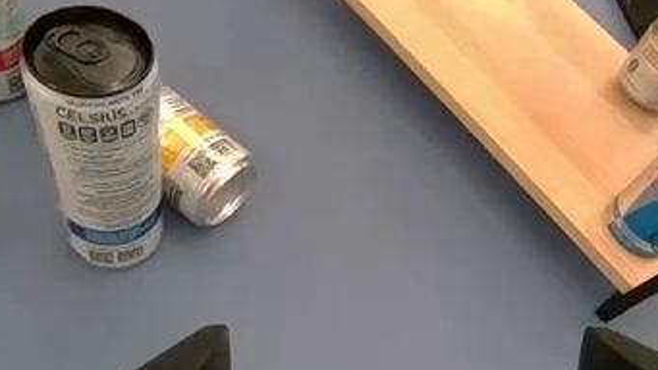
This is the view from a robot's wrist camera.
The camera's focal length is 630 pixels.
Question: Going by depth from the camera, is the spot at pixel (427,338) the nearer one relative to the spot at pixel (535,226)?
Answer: Yes

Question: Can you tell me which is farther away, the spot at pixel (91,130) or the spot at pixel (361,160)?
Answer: spot at pixel (361,160)

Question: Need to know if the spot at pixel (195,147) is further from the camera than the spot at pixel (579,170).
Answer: No

